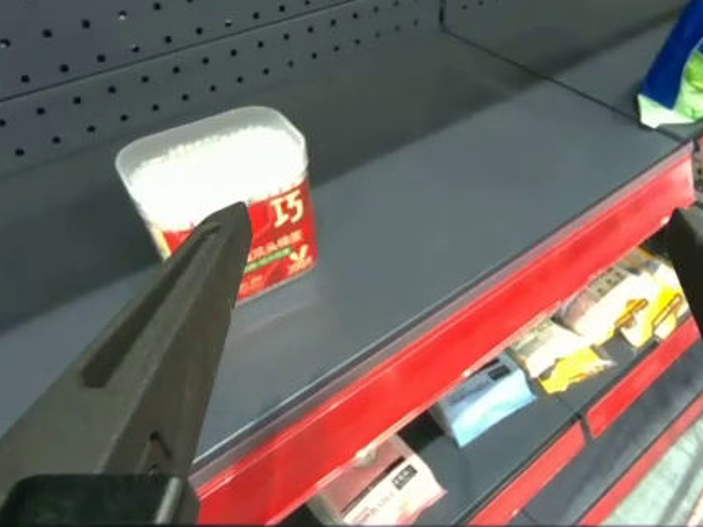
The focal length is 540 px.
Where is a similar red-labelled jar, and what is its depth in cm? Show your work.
Position in the image: (222, 160)
Edge pixels: (153, 237), (306, 168)
Apparent size = sqrt((306 - 153)**2 + (237 - 168)**2) = 168 px
Actual size ~ 8.4 cm
Distance = focal length * actual size / apparent size = 540 * 8.4 / 168 = 27.0 cm
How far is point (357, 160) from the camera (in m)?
0.42
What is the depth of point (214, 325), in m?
0.11
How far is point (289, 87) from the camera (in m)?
0.51
